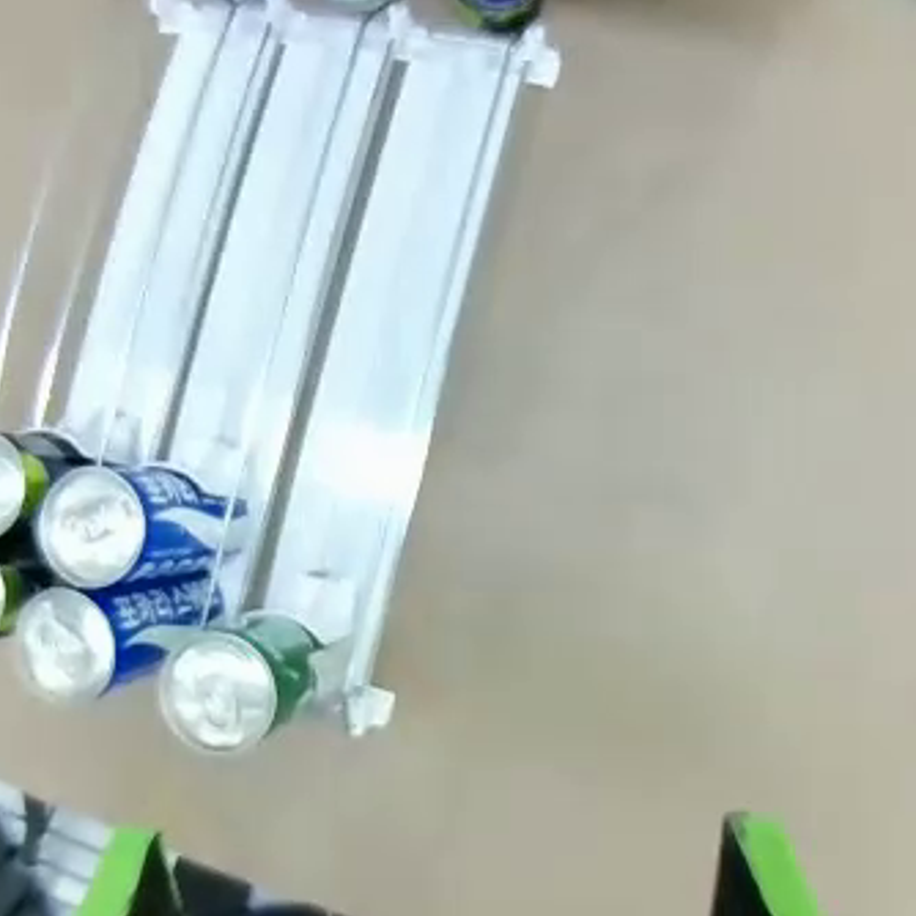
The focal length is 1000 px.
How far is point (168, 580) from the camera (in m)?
0.463
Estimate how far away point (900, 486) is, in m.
0.493
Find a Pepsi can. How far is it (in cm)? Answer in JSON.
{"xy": [86, 643], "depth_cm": 40.6}
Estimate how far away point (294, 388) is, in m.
0.529
